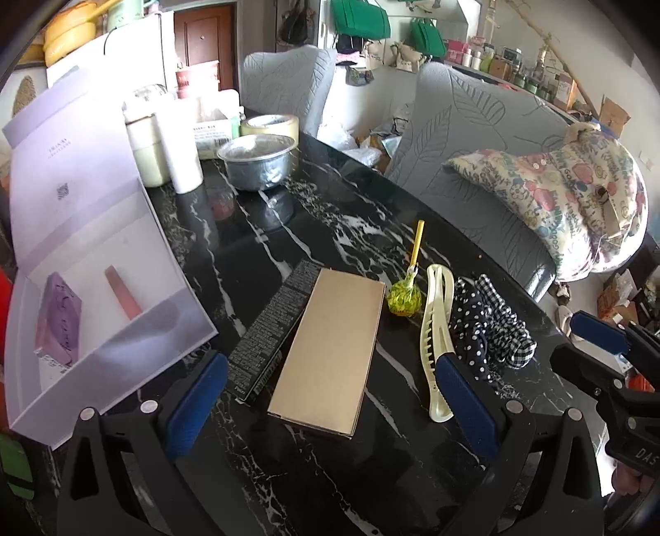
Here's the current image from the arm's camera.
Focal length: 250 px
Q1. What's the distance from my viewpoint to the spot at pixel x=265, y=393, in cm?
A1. roughly 15.1 centimeters

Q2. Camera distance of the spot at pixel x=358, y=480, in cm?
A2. roughly 11.7 centimeters

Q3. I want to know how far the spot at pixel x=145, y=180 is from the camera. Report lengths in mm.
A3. roughly 290 millimeters

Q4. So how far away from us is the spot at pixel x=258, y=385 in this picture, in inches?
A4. roughly 5.6 inches

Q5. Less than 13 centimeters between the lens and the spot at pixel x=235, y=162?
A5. nope

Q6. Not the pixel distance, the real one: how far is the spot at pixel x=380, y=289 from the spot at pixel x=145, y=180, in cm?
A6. roughly 37.2 centimeters

